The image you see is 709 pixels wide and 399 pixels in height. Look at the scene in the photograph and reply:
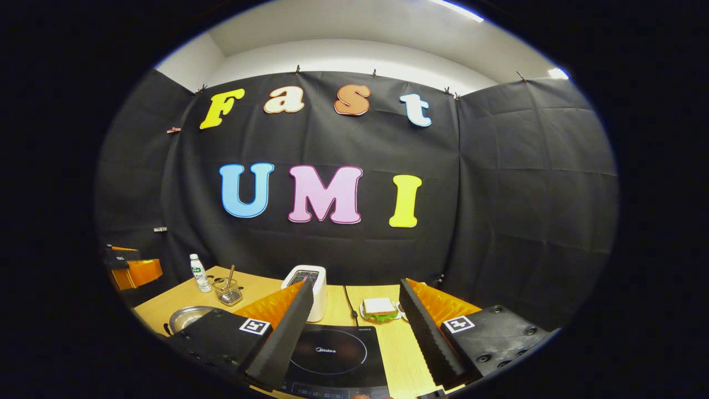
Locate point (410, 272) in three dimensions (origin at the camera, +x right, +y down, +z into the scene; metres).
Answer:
(0.320, 0.458, 0.955)

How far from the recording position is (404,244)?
3.067ft

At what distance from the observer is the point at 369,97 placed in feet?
2.776

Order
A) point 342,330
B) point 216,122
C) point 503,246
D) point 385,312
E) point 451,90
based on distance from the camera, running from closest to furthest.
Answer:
point 342,330
point 385,312
point 503,246
point 216,122
point 451,90

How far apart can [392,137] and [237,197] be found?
90.6 cm

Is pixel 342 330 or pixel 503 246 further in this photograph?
pixel 503 246

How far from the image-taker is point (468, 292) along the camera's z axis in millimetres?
768

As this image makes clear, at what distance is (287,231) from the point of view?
0.855 meters

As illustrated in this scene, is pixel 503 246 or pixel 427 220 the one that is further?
pixel 427 220

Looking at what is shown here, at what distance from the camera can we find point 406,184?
0.911 meters

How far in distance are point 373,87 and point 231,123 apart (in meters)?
0.869

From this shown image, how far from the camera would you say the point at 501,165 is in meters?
0.679

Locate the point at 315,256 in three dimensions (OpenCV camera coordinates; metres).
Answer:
(-0.212, 0.308, 0.879)

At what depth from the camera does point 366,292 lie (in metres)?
0.689

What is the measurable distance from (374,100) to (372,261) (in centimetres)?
101.9

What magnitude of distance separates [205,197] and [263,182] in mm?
406

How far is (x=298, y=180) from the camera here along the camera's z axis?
84.2 centimetres

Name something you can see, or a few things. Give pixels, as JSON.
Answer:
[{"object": "induction cooktop", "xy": [338, 354]}]
